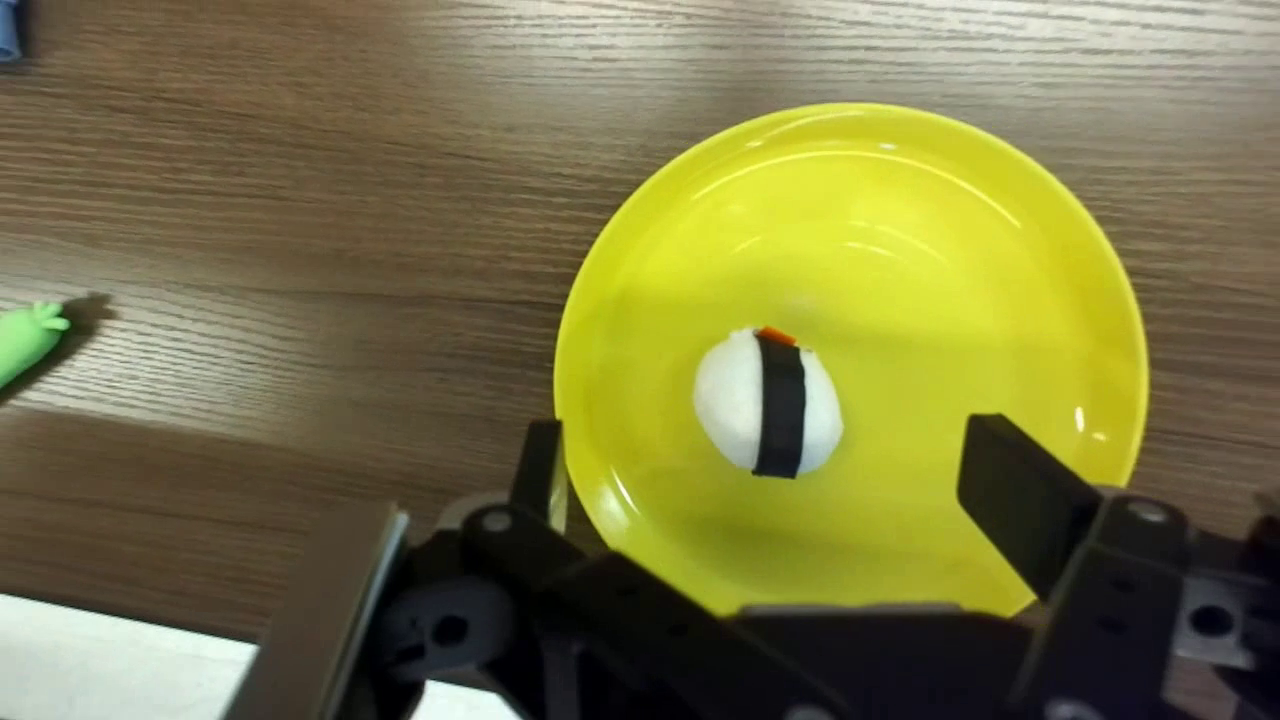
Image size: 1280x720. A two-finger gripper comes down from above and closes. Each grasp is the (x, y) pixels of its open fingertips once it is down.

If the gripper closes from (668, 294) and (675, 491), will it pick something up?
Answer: No

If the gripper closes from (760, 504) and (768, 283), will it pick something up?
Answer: Yes

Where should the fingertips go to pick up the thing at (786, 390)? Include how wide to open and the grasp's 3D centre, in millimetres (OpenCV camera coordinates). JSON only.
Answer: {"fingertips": [[664, 395], [870, 397]], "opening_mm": 71, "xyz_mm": [43, 12, 256]}

